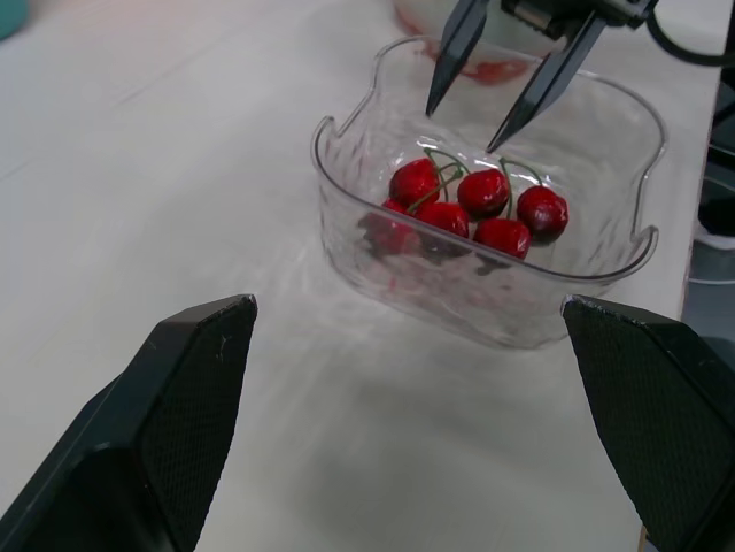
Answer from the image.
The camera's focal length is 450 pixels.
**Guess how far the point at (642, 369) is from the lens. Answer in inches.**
Depth: 2.9 in.

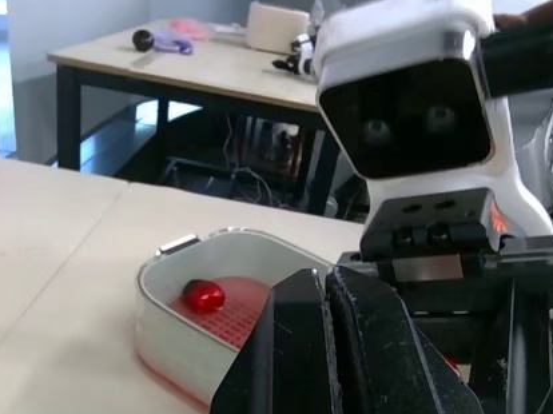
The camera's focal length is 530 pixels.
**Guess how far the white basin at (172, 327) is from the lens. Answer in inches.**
Depth: 13.4 in.

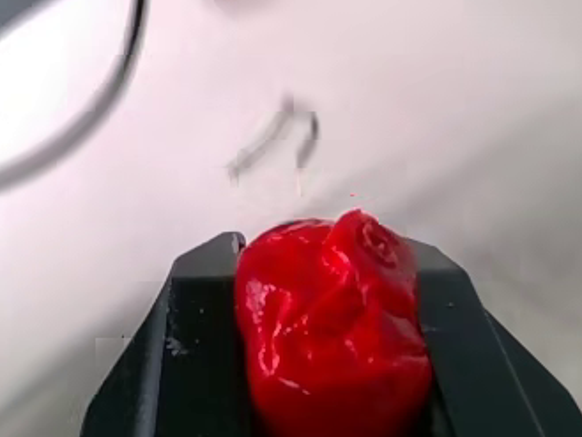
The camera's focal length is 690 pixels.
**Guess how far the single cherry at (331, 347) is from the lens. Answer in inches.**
Depth: 2.5 in.

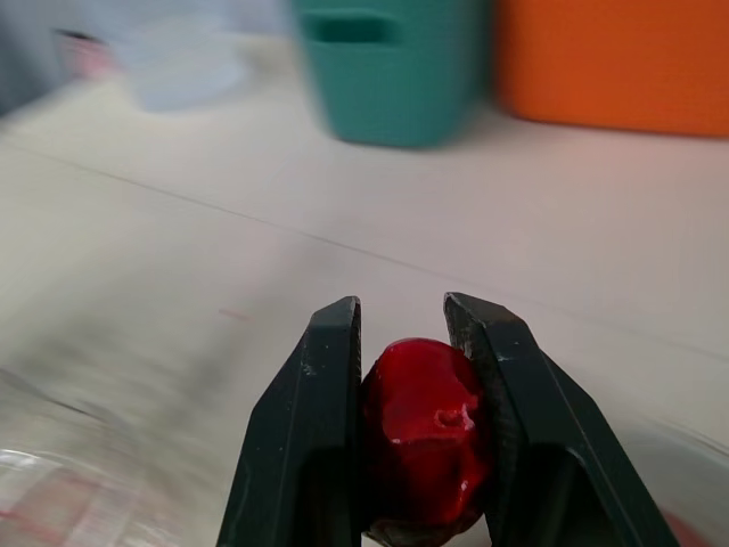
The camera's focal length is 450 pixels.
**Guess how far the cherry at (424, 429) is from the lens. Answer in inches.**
Depth: 2.5 in.

